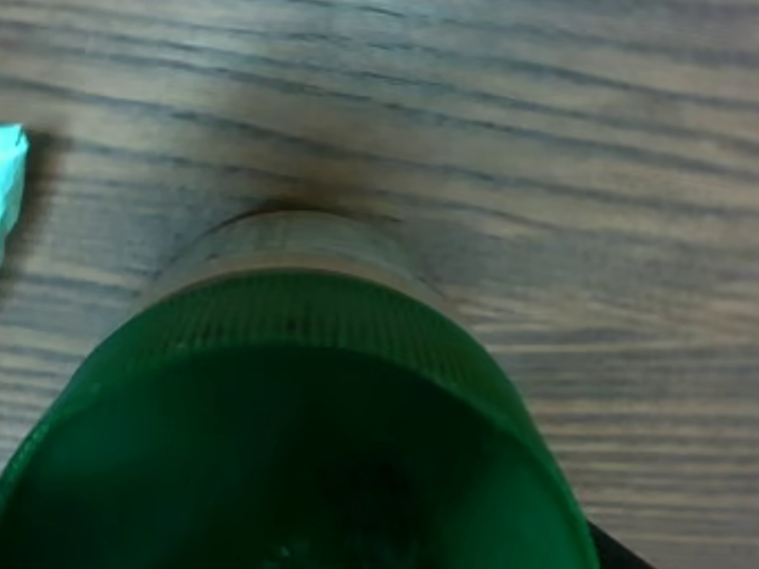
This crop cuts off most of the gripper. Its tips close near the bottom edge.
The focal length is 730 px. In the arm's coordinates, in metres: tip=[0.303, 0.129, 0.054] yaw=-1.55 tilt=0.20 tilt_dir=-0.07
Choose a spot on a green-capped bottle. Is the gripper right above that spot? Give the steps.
Green-capped bottle: at (283, 518)
Spot straight below the gripper: (292, 547)
Gap right in the image: about -0.002 m
Gap up in the image: about 0.015 m
Image right, in the arm's axes = (cos(yaw), sin(yaw)) = (cos(-1.55), sin(-1.55)) = (0.021, -1.000)
Image up, in the arm's axes = (-sin(yaw), cos(yaw)) = (1.000, 0.021)
Move = gap right * image right + gap up * image up = -0.002 * (0.021, -1.000) + 0.015 * (1.000, 0.021) = (0.015, 0.002) m
Target = tip + move = (0.303, 0.129) + (0.015, 0.002) = (0.318, 0.131) m
Distance to move = sqrt(0.015^2 + 0.002^2) = 0.015 m
Lined up (within 0.02 m)? 0.015 < 0.02, so yes
